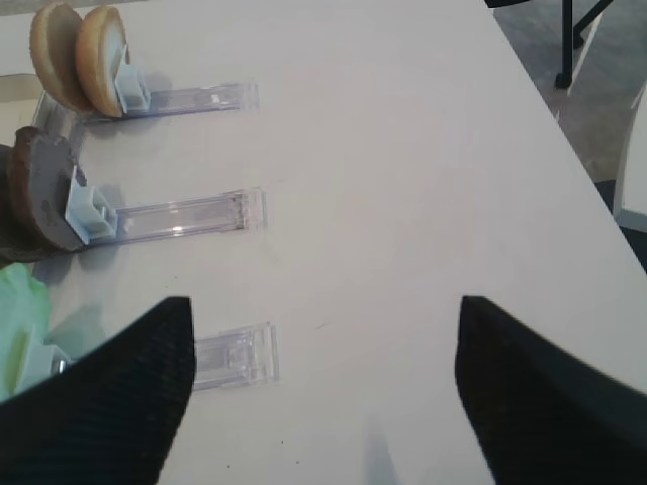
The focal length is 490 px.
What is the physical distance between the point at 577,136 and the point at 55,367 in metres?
1.509

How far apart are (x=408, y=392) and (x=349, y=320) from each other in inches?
2.43

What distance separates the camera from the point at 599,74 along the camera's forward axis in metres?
1.632

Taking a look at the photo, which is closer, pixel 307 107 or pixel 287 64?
pixel 307 107

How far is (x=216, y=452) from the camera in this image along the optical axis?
296 millimetres

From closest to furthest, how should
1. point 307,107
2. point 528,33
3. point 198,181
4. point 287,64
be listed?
point 198,181 → point 307,107 → point 287,64 → point 528,33

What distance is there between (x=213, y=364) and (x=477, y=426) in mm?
249

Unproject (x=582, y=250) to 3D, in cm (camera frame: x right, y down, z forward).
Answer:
(19.1, 1.7, 37.1)

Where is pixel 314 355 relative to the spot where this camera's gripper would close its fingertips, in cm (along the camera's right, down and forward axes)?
(-0.7, 6.0, 20.7)

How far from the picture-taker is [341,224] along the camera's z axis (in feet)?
1.295

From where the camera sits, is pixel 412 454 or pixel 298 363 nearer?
pixel 412 454

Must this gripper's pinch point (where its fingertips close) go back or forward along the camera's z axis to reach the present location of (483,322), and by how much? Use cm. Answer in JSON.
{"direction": "back", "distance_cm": 1.9}

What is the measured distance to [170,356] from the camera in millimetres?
104

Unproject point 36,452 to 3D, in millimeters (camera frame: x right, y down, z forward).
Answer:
(-34, 26, 58)

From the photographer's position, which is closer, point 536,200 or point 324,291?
point 324,291

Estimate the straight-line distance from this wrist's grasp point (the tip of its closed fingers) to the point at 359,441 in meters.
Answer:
0.203

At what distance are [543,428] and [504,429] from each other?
1.7 cm

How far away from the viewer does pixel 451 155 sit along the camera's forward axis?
1.427 ft

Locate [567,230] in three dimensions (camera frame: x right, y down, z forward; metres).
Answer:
(0.185, 0.003, 0.381)

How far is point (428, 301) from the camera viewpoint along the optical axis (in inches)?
13.79

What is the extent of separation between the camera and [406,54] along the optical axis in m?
0.527

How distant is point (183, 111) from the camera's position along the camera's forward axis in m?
0.485

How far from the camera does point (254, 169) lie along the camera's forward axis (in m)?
0.435

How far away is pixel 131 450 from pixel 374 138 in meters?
0.392

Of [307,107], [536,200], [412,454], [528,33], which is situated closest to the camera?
[412,454]

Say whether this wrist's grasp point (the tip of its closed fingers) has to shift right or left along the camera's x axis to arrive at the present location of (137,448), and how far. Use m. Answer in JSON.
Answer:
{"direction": "left", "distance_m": 0.034}

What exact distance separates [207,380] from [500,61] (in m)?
0.418
